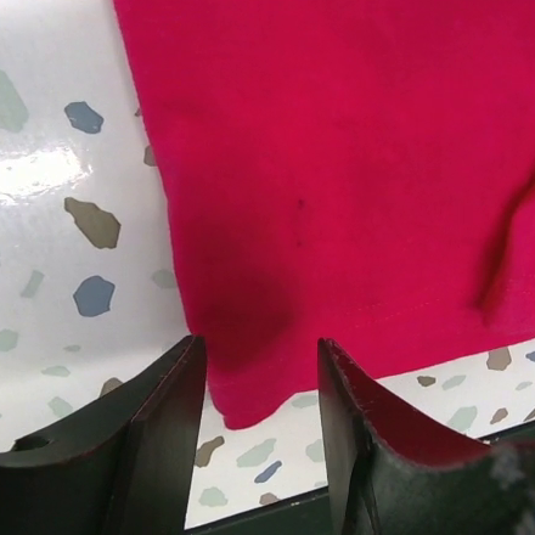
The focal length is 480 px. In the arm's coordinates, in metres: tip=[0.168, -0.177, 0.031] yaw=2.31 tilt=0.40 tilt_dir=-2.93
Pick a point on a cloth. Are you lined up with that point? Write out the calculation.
Cloth: pixel (412, 165)
Where the gripper would land: (251, 315)
Offset right in the picture: about 0.054 m
Offset up in the picture: about 0.048 m
Picture right, in the arm's axes = (cos(yaw), sin(yaw)) = (cos(2.31), sin(2.31)) = (-0.674, 0.739)
Picture up, in the arm's axes = (-sin(yaw), cos(yaw)) = (-0.739, -0.674)
Move = offset right * picture right + offset up * picture up = 0.054 * (-0.674, 0.739) + 0.048 * (-0.739, -0.674) = (-0.072, 0.008) m
Target = tip + move = (0.168, -0.177) + (-0.072, 0.008) = (0.096, -0.169) m
Distance to move = sqrt((-0.072)^2 + 0.008^2) = 0.072 m
Lined up (within 0.02 m)? 0.072 >= 0.02, so no
